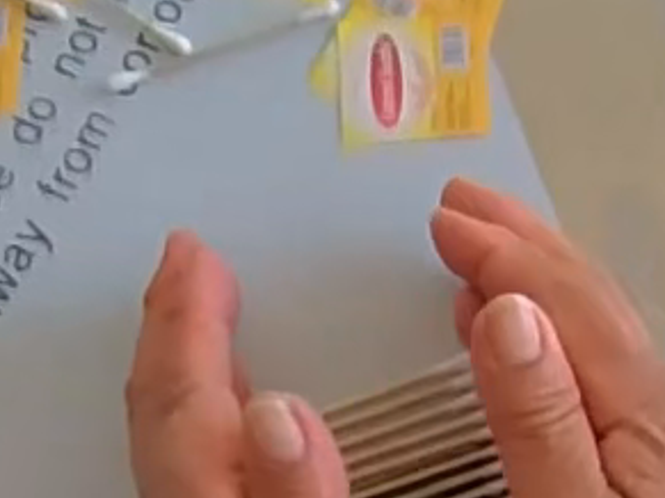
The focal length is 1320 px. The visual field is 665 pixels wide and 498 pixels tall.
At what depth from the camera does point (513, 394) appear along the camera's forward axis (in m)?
0.280

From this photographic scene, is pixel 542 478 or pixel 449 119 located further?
pixel 449 119

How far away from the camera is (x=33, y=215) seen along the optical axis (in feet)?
1.276

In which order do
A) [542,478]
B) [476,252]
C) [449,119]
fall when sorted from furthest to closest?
[449,119]
[476,252]
[542,478]

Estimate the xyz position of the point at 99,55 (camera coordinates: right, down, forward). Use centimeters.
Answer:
(-7.0, -5.8, 40.0)

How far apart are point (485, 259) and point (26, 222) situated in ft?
0.479

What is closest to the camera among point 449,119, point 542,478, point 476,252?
point 542,478

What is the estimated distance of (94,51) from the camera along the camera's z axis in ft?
1.314

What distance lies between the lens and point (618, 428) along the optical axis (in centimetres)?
27.9

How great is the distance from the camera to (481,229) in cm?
32.0

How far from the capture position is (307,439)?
284mm

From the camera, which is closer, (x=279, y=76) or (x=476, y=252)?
(x=476, y=252)

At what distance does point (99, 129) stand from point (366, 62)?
0.081 m

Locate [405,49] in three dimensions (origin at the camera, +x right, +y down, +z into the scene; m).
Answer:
(0.022, -0.059, 0.387)

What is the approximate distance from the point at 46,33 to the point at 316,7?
0.271ft

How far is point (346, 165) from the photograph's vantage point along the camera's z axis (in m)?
0.383

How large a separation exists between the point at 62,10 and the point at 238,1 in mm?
54

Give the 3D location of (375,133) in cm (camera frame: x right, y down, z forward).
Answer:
(1.3, -3.4, 38.4)

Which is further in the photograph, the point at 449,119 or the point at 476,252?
the point at 449,119

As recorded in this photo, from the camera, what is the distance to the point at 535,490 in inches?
10.84

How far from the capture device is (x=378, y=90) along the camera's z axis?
1.268 feet

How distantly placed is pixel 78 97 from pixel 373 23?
0.091m

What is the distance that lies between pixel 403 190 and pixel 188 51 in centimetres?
7.8
